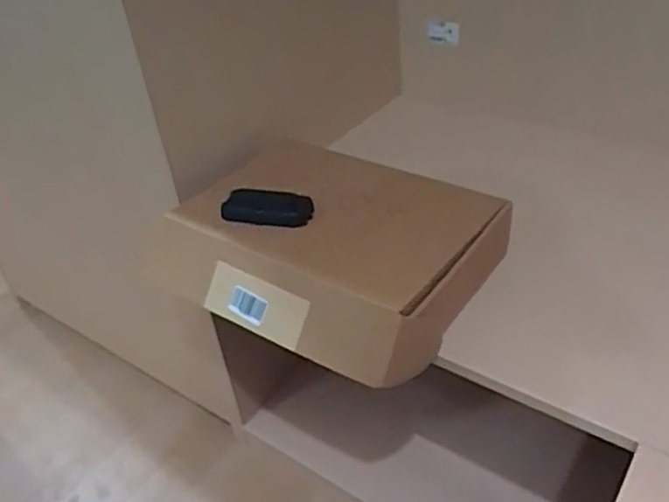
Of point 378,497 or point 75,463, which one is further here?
point 75,463

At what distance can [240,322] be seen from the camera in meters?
0.73

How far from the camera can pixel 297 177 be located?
3.151 ft

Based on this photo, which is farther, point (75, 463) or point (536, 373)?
point (75, 463)

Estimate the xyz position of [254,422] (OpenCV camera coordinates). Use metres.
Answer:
(-0.151, 0.323, 1.173)

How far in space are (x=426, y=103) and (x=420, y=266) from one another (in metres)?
0.76

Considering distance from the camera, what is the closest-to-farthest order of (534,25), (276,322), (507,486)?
(276,322) → (507,486) → (534,25)

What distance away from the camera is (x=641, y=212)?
1137mm

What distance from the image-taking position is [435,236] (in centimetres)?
75.2

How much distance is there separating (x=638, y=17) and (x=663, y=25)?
0.04m

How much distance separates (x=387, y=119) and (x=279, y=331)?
2.595 ft

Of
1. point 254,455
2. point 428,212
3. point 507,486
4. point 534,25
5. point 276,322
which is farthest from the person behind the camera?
point 534,25

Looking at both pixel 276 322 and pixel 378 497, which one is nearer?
pixel 276 322

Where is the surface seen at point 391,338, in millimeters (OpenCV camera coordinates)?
(57, 87, 620)

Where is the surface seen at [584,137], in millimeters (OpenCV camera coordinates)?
(466, -211, 1160)

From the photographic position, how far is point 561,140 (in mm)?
1176

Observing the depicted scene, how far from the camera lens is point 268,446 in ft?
3.74

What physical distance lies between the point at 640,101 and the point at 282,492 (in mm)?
927

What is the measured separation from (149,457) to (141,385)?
7.78 inches

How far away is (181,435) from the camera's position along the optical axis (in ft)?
4.01

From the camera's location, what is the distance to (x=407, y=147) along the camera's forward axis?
1.47 m

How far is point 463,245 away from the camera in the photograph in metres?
0.72

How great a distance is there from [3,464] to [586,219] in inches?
48.95
